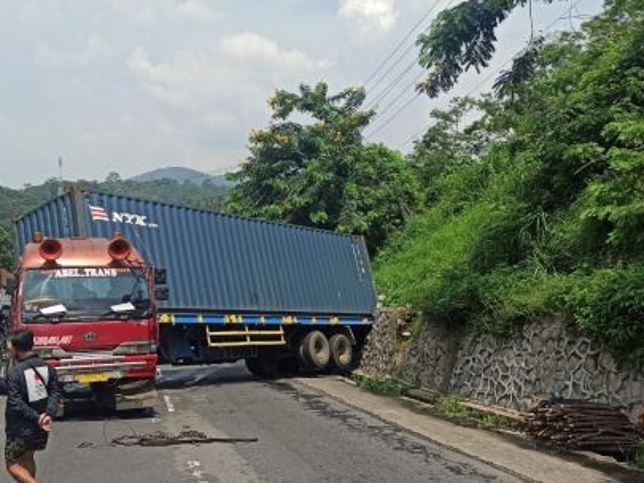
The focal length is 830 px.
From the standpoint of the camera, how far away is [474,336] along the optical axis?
15679 millimetres

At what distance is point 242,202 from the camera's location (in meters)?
34.6

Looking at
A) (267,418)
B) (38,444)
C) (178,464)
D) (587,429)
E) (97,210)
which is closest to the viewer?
(38,444)

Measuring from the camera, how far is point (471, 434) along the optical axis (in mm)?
11882

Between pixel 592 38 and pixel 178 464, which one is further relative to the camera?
pixel 592 38

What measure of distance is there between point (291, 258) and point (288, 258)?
0.12 metres

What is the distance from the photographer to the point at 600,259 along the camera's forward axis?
13.9 meters

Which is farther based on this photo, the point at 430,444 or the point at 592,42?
the point at 592,42

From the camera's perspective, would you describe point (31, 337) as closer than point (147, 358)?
Yes

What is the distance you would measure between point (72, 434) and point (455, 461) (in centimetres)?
482

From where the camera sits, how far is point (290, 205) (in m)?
32.0

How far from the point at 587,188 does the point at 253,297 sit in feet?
24.6

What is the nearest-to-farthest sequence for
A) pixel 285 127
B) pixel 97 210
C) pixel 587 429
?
pixel 587 429 → pixel 97 210 → pixel 285 127

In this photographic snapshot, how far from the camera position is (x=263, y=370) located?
20523mm

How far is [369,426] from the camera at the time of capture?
40.1 ft

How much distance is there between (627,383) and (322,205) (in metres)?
21.3

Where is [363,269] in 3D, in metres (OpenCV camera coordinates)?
(1.10, 0.75, 22.63)

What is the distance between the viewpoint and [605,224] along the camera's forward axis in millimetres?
13824

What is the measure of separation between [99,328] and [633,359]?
7058mm

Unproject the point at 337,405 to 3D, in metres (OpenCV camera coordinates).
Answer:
(0.27, 2.91, 14.87)

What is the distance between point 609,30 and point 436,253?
882cm

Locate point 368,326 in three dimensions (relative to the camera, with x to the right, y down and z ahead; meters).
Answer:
(1.20, 2.24, 22.16)

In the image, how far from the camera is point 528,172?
1717 cm
